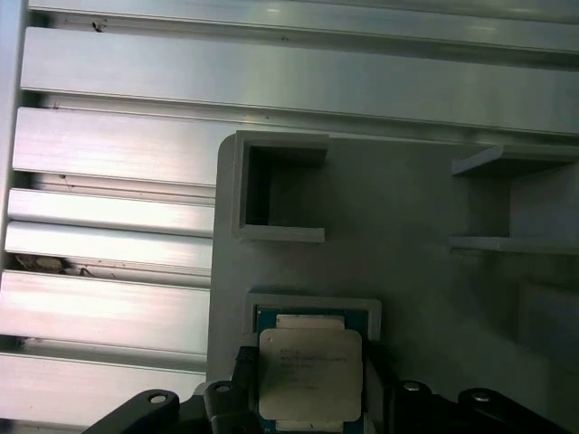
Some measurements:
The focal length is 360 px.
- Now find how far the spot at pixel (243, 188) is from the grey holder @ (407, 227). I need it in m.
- About 0.078 metres.
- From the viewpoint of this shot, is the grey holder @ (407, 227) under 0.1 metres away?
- Nope.
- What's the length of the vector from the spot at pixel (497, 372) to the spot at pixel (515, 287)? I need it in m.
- About 0.039 metres.
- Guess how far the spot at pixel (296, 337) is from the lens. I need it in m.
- About 0.147 metres.
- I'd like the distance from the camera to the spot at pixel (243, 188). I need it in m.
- About 0.129 metres.
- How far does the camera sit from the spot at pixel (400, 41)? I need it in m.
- About 0.170 metres.
